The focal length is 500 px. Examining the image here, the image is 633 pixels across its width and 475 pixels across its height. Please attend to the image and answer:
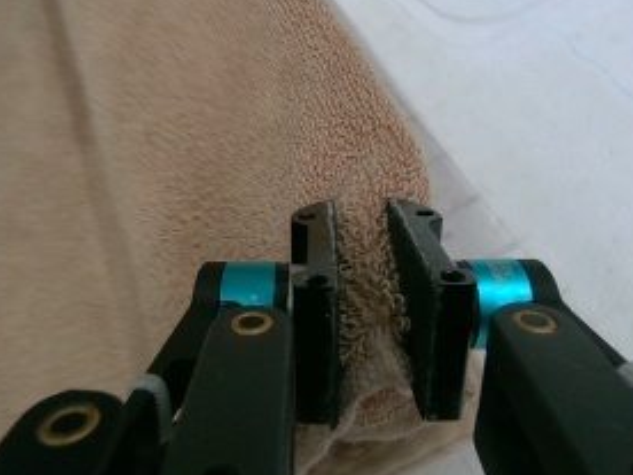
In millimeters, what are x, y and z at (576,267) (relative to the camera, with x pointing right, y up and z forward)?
(73, -8, 141)

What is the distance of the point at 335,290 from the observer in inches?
3.09

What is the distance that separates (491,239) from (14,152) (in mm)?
216

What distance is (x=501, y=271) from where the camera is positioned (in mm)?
82

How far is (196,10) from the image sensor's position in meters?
0.19

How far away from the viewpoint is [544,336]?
2.62 inches

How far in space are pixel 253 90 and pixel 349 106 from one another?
0.126ft

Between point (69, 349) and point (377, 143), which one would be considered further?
point (69, 349)

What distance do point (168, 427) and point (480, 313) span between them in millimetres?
49

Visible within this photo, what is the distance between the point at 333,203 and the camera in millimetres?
124

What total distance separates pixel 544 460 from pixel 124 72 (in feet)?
0.64

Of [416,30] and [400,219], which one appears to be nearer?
[400,219]

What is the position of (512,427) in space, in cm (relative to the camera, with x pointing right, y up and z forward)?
(2.6, -2.5, 6.6)

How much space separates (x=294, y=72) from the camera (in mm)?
166

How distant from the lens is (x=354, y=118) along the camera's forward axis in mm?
147

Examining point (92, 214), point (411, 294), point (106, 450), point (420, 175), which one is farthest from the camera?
point (92, 214)

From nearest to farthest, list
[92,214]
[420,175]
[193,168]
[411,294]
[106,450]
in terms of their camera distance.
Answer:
[106,450] → [411,294] → [420,175] → [193,168] → [92,214]

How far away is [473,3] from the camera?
18.7 cm

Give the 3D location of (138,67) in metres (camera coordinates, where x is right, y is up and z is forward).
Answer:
(-0.070, 0.067, 0.192)

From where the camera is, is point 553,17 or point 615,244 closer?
point 615,244

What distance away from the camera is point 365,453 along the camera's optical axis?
0.12m

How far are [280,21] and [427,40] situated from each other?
5.6 cm

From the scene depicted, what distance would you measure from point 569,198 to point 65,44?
0.24m
